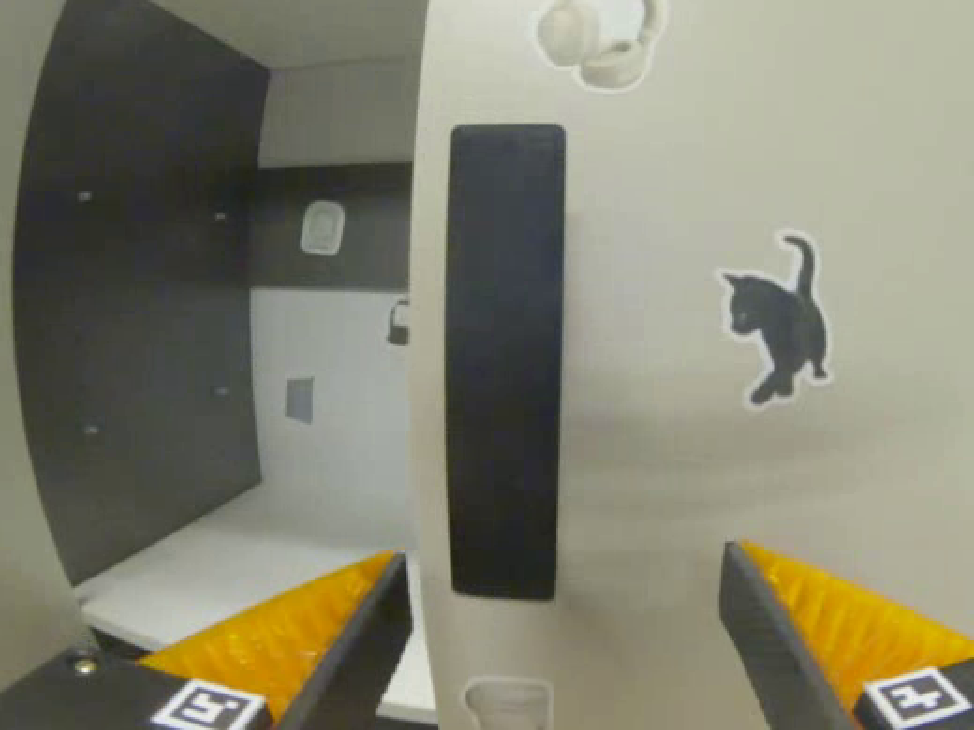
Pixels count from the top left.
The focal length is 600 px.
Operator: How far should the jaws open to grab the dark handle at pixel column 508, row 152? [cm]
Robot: about 2.6 cm
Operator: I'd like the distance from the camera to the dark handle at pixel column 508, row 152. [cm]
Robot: about 13.6 cm
